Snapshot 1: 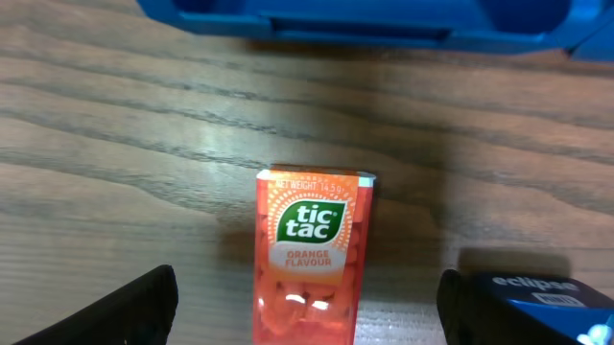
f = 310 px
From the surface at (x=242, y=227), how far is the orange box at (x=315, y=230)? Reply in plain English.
Somewhere around 3.2 cm.
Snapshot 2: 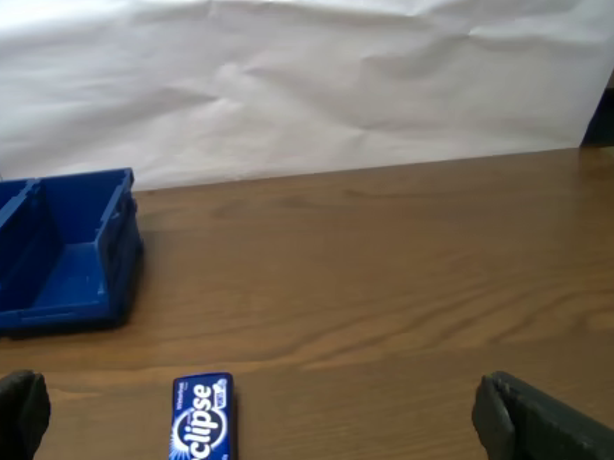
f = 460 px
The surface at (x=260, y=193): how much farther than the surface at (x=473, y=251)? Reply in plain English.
About 12.9 cm further away.
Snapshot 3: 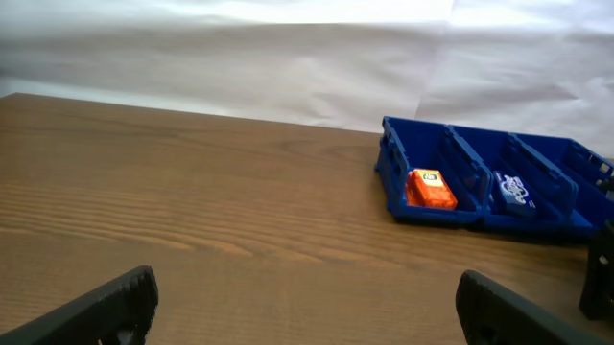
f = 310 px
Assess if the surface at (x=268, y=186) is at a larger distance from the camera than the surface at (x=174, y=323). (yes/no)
Yes.
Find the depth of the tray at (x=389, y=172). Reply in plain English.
I'd estimate 41.5 cm.
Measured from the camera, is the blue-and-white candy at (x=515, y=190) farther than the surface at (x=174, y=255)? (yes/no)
Yes.
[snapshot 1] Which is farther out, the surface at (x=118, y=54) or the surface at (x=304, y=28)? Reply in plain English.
The surface at (x=118, y=54), it's more distant.
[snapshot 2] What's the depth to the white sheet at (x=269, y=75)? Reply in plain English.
The white sheet at (x=269, y=75) sits about 56.3 cm away.
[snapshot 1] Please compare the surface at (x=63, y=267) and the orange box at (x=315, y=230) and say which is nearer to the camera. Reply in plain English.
The orange box at (x=315, y=230), by the look of it.
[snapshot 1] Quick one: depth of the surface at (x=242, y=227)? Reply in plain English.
11.7 cm.
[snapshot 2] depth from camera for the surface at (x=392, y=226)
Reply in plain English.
Somewhere near 51.3 cm.
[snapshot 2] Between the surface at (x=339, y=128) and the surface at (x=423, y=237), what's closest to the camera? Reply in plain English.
The nearer one is the surface at (x=423, y=237).
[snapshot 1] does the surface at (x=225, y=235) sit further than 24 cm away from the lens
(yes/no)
No.
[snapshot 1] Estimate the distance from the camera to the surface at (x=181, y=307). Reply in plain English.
Estimated at 12.1 cm.
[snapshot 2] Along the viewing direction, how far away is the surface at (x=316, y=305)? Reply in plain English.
39.2 cm from the camera.
